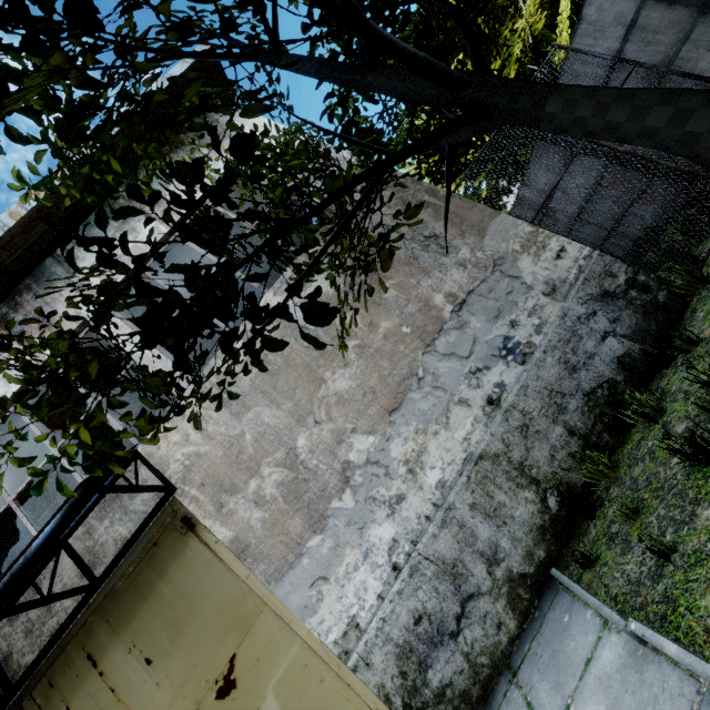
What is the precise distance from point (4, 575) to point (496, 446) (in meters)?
5.38

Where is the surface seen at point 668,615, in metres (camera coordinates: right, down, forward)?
(2.05, 1.70, 2.32)

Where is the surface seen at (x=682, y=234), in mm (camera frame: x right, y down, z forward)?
(5930, -2177, 6422)

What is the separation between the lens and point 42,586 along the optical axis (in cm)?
484

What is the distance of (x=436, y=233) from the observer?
19.2 feet

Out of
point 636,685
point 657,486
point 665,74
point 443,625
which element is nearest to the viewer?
point 636,685

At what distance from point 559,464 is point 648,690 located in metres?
2.47

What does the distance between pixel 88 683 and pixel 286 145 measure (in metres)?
7.18

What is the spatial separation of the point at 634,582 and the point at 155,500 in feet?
18.0

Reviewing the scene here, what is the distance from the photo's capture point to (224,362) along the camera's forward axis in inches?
121

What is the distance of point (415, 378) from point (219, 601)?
3.79m

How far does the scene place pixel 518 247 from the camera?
5.52 metres

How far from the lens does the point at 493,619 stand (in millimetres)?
3955

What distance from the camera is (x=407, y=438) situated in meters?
4.78

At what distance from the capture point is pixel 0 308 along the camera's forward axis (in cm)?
677

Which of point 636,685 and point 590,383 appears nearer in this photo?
point 636,685

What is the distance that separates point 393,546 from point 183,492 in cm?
298

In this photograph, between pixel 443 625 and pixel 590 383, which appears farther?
pixel 590 383

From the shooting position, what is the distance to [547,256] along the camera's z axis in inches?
212

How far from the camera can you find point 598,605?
2.76 metres

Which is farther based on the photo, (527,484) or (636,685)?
(527,484)

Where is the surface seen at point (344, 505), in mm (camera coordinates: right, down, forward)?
(-137, 1950, 4605)

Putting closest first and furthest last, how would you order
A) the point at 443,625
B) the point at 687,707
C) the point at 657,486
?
the point at 687,707, the point at 657,486, the point at 443,625
